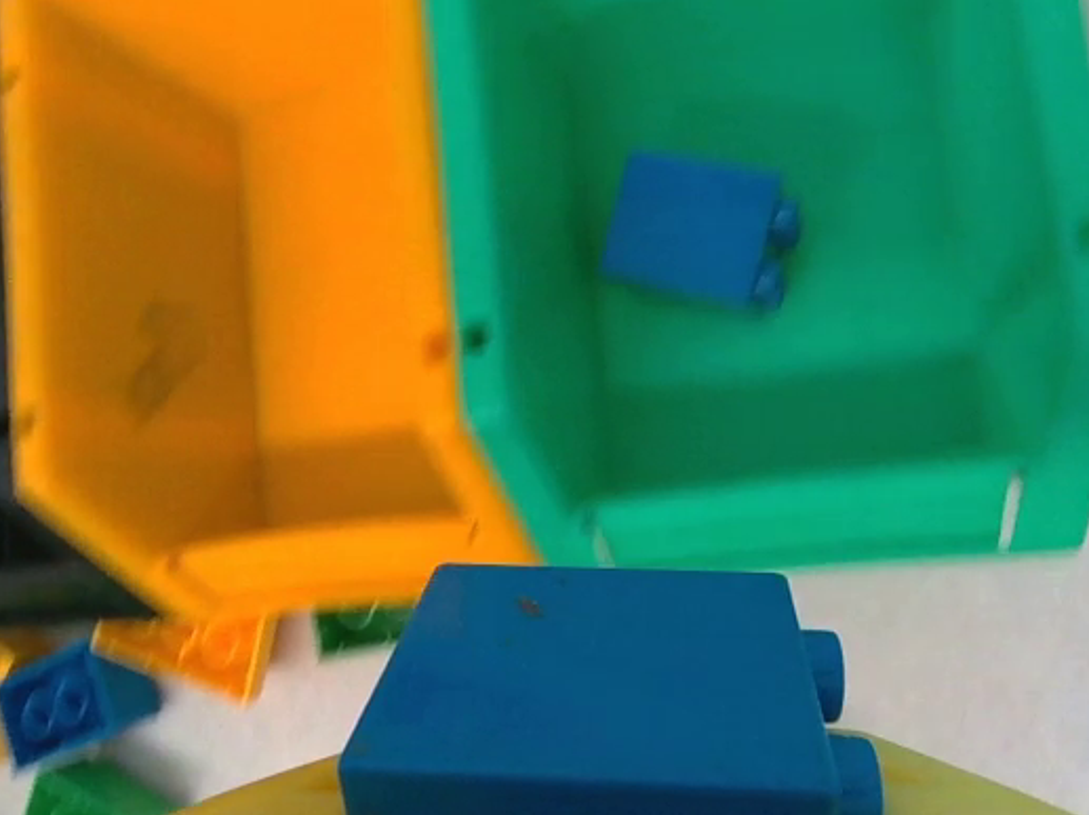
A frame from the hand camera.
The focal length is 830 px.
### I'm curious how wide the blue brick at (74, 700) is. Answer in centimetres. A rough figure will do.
3

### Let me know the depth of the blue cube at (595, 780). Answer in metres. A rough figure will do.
0.06

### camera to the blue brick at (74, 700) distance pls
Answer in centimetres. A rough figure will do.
28

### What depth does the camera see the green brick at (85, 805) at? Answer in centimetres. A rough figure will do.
27

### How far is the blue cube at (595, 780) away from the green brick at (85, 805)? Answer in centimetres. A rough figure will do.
28

